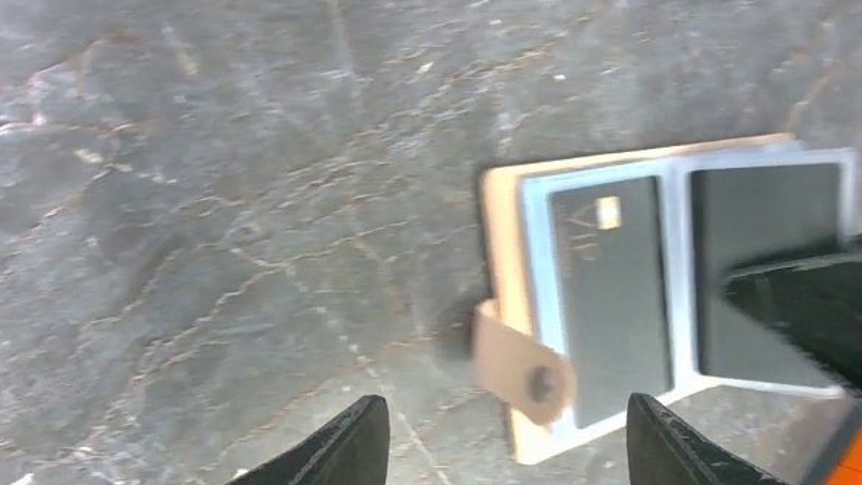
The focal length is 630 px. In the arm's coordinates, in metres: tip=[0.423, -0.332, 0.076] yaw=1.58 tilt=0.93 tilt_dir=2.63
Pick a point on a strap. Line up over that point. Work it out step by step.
Strap: pixel (516, 363)
Where the gripper would land: (400, 372)
Error right in the picture: about 0.026 m
Error up in the picture: about 0.004 m
Picture right, in the arm's axes = (cos(yaw), sin(yaw)) = (cos(1.58), sin(1.58)) = (-0.009, 1.000)
Picture up, in the arm's axes = (-sin(yaw), cos(yaw)) = (-1.000, -0.009)
Move = error right * picture right + error up * picture up = 0.026 * (-0.009, 1.000) + 0.004 * (-1.000, -0.009) = (-0.004, 0.026) m
Target = tip + move = (0.423, -0.332) + (-0.004, 0.026) = (0.419, -0.306) m
Length of the move = sqrt((-0.004)^2 + 0.026^2) = 0.026 m
Lined up before moving (within 0.02 m)? 0.026 >= 0.02, so no
